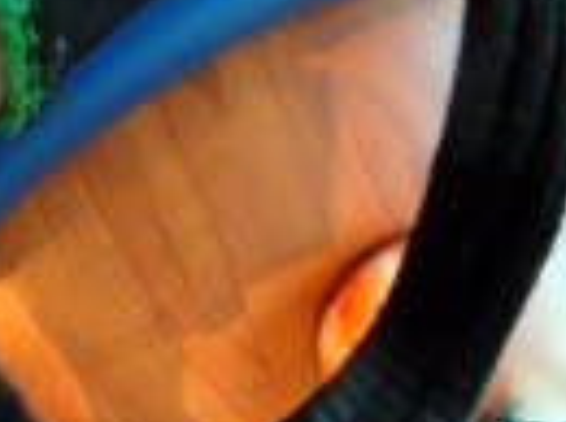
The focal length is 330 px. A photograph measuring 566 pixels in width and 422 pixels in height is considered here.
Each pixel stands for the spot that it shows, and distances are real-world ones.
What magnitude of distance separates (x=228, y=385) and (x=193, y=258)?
79 mm

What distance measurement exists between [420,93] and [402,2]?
5.4cm

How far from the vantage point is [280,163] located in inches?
6.39

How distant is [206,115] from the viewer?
0.500 feet

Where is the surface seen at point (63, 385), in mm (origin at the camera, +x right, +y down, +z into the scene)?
(-129, 99, 149)

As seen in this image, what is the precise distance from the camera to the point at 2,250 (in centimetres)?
13.5

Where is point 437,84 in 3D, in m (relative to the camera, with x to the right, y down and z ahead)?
(0.088, -0.074, 0.176)

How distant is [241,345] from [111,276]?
7.9 centimetres

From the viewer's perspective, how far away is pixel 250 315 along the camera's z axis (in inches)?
6.62

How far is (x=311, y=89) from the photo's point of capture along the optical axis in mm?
161

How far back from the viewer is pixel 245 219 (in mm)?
162

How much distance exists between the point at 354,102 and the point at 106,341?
0.183m

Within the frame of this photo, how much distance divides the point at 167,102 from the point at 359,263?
12.8cm

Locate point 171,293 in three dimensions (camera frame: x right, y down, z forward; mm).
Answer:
(-57, 42, 158)

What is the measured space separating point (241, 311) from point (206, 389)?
5.4 cm

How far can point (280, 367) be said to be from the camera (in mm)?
176

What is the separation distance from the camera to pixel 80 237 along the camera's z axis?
0.145m

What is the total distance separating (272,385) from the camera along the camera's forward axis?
176 millimetres
